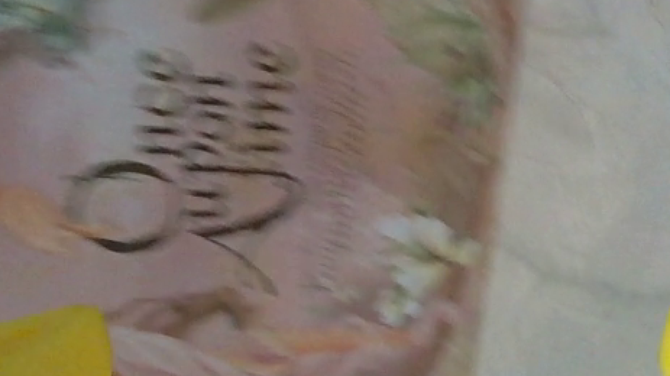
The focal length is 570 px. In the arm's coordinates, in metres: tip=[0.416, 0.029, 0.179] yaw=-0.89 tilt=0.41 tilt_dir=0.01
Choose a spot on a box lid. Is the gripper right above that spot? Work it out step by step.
Box lid: at (214, 132)
Where the gripper would land: (313, 206)
Offset right in the image ≈ -0.027 m
Offset up in the image ≈ 0.023 m
Image right, in the arm's axes = (cos(yaw), sin(yaw)) = (cos(-0.89), sin(-0.89)) = (0.629, -0.777)
Image up, in the arm's axes = (-sin(yaw), cos(yaw)) = (0.777, 0.629)
Move = offset right * image right + offset up * image up = -0.027 * (0.629, -0.777) + 0.023 * (0.777, 0.629) = (0.001, 0.035) m
New position = tip + move = (0.416, 0.029) + (0.001, 0.035) = (0.417, 0.064) m
Length of the move = sqrt(0.001^2 + 0.035^2) = 0.035 m
Lined up (within 0.02 m)? 0.035 >= 0.02, so no
